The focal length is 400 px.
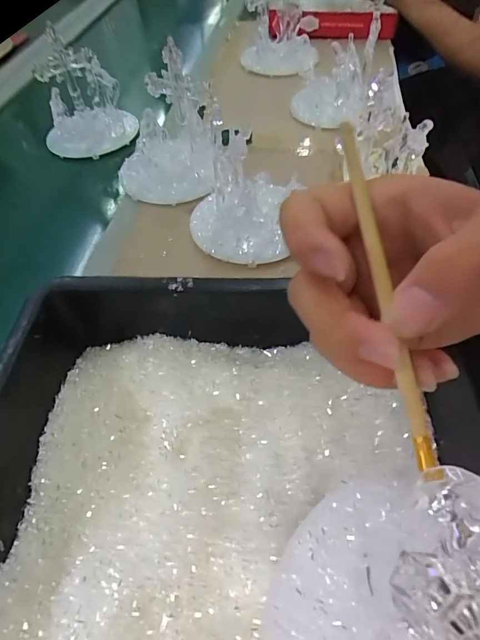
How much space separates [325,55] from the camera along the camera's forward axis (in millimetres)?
711

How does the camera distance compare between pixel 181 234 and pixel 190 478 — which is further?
pixel 181 234

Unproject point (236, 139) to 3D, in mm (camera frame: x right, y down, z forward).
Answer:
(-3, -174, 390)

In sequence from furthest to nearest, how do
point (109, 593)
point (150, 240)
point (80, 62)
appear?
point (80, 62) > point (150, 240) > point (109, 593)

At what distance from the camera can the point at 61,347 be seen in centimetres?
29.7

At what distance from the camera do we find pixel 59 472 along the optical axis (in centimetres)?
24.3

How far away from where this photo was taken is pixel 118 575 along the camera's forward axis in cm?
19.7

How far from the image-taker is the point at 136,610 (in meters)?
0.187

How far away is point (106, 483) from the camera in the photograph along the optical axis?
0.784 ft

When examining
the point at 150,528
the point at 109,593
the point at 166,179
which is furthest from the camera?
the point at 166,179

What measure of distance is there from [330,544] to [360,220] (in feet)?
0.399

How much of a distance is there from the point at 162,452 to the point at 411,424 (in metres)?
0.161

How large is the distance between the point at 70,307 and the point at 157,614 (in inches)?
7.27

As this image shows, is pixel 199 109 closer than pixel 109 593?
No

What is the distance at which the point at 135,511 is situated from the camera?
0.227 metres

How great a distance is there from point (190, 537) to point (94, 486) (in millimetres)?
66

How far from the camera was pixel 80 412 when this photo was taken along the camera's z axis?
263 mm

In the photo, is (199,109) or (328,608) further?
(199,109)

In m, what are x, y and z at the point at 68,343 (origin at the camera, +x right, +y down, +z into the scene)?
(-0.126, 0.017, 0.297)

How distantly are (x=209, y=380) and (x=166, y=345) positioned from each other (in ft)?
0.136

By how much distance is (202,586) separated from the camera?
198 millimetres

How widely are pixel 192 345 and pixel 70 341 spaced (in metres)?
0.090

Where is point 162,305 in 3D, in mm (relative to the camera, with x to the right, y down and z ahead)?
(-52, -10, 269)
